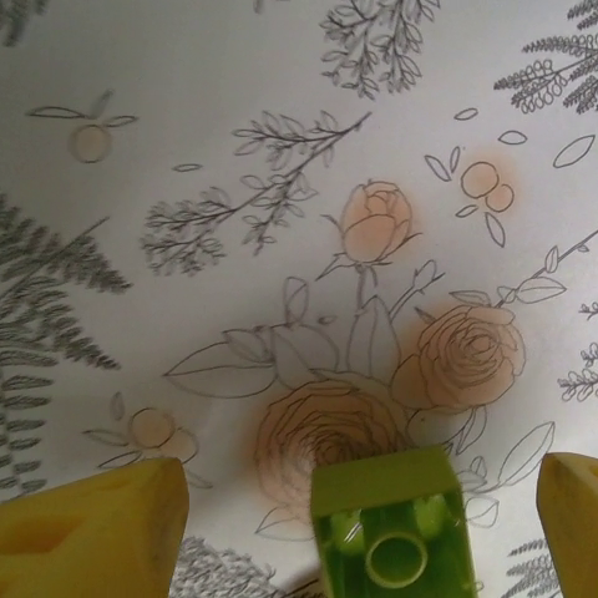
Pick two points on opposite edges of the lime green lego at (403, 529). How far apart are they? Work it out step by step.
Real size ≈ 3.1 cm
Edge pixels: (316, 543), (465, 520)
Apparent size = sqrt((465 - 316)^2 + (543 - 520)^2) = 151 px
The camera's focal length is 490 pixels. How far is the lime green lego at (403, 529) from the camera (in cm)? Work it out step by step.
Distance = focal length * real size / apparent size = 490 * 3.1 / 151 = 10.1 cm
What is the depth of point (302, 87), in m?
0.11
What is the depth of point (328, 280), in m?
0.11
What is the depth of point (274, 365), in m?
0.12
